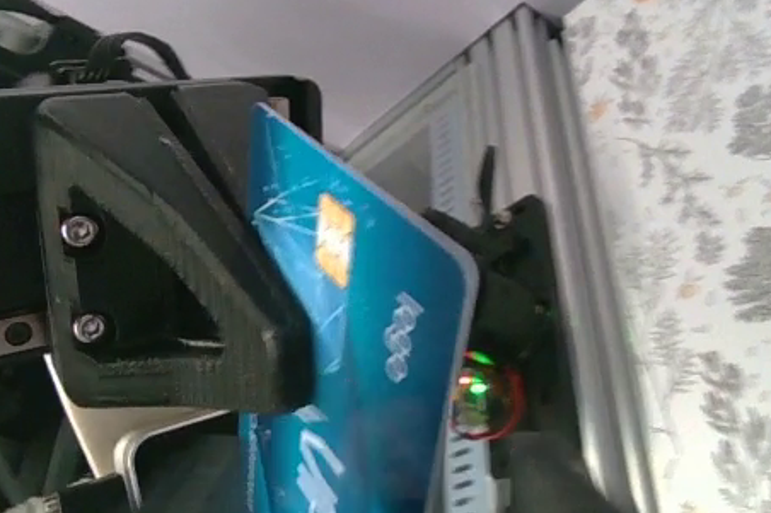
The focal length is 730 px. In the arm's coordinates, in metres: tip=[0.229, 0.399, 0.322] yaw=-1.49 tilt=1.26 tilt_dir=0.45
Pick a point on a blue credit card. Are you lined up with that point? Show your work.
Blue credit card: at (343, 459)
Where the gripper would land if lowered straight down: (384, 471)
Gap right in the picture ≈ -0.010 m
Gap up in the picture ≈ 0.004 m
Picture right, in the arm's axes = (cos(yaw), sin(yaw)) = (cos(-1.49), sin(-1.49)) = (0.081, -0.997)
Picture up, in the arm's axes = (-sin(yaw), cos(yaw)) = (0.997, 0.081)
Move = gap right × picture right + gap up × picture up = -0.010 × (0.081, -0.997) + 0.004 × (0.997, 0.081) = (0.003, 0.010) m
New position = tip + move = (0.229, 0.399) + (0.003, 0.010) = (0.232, 0.409) m
Distance to move = √(0.003² + 0.010²) = 0.010 m
Lined up (within 0.02 m)? 0.010 < 0.02, so yes
